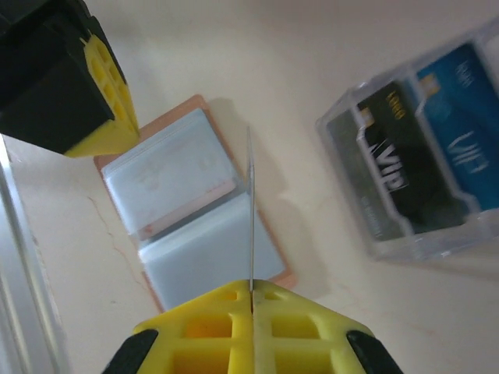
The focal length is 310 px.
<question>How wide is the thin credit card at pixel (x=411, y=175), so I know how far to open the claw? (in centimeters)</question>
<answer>Approx. 3.1 cm</answer>
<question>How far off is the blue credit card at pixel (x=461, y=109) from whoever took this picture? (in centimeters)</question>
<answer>Approx. 16.0 cm</answer>
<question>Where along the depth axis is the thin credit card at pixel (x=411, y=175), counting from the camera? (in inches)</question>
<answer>Approx. 6.8 in</answer>
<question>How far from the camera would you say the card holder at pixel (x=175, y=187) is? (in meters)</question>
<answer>Approx. 0.227 m</answer>
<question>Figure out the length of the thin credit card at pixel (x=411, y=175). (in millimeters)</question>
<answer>Approx. 85 mm</answer>
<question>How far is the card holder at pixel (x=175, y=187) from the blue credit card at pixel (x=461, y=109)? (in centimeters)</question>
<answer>Approx. 18.4 cm</answer>
